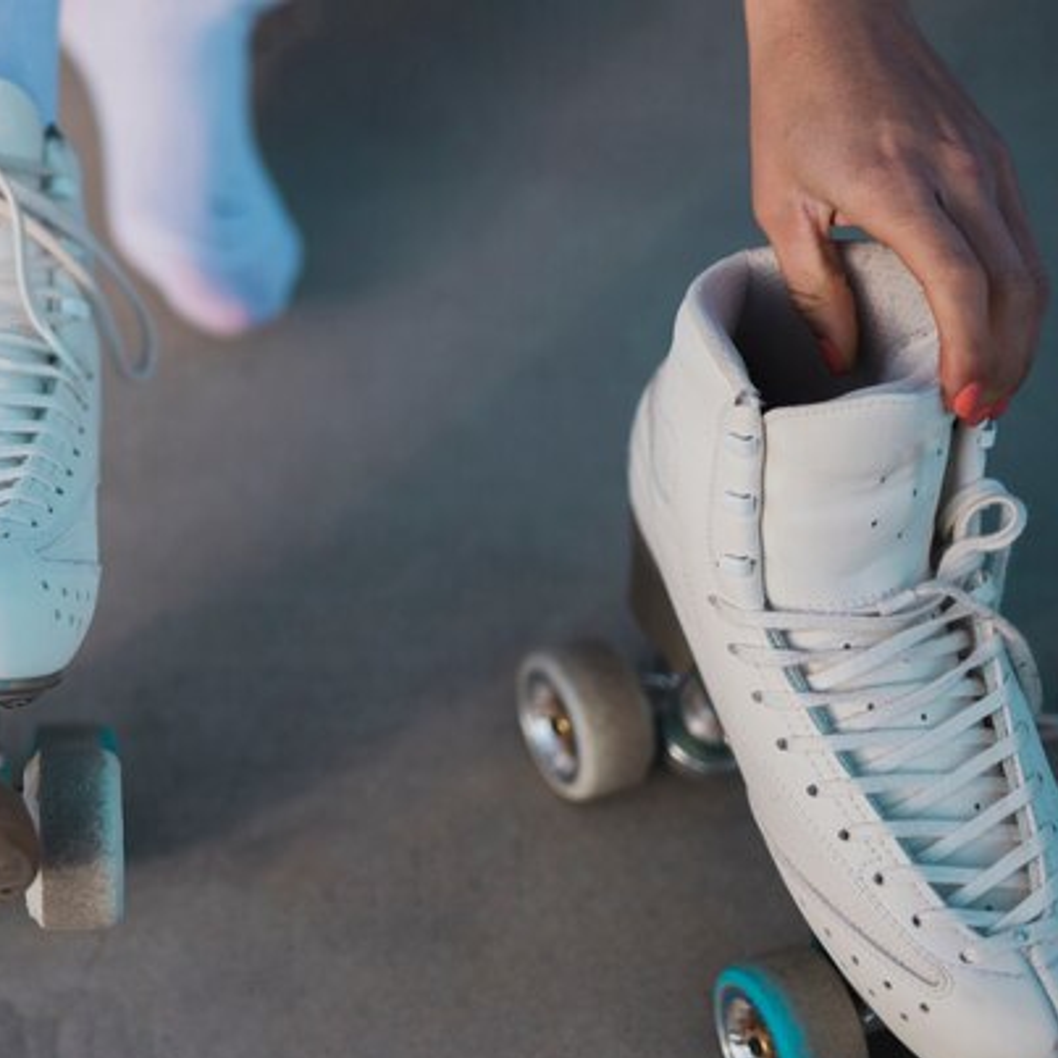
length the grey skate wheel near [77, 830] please approximately 0.063m
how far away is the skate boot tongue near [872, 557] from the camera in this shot approximately 0.810m
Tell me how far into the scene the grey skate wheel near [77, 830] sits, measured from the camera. approximately 0.820m
